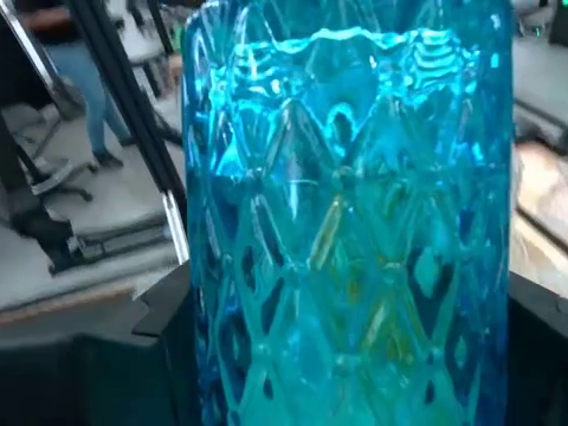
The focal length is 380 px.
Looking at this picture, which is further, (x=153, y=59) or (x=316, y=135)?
(x=153, y=59)

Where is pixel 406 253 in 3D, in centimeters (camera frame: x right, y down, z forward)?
(2.1, 0.7, 6.6)

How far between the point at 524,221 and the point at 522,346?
0.652 metres

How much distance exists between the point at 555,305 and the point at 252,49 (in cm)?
7.3

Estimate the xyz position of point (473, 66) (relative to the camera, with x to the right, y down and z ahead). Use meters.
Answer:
(0.033, -0.025, 0.065)

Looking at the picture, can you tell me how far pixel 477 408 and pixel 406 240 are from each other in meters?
0.036

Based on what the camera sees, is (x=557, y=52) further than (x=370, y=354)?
Yes

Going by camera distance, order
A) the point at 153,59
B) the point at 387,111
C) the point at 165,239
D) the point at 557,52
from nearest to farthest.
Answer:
the point at 387,111 → the point at 165,239 → the point at 153,59 → the point at 557,52

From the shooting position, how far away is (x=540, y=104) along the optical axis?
236.3cm

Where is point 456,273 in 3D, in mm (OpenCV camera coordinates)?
(30, 11, 67)

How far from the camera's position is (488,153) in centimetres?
6.7

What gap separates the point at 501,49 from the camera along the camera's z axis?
2.60 inches

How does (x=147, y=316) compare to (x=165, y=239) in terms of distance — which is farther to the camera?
(x=165, y=239)

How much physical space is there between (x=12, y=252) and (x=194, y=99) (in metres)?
2.648

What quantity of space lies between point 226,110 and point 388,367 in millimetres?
54

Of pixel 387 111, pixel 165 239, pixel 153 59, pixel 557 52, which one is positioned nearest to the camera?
pixel 387 111

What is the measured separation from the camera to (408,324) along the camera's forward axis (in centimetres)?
6.7

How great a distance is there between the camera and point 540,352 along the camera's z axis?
0.218 ft

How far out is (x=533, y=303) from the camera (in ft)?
0.235

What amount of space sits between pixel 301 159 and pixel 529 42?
12.818ft

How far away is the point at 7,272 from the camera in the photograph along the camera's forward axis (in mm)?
2091

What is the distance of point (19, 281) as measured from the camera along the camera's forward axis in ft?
6.626

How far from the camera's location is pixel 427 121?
6.4 centimetres
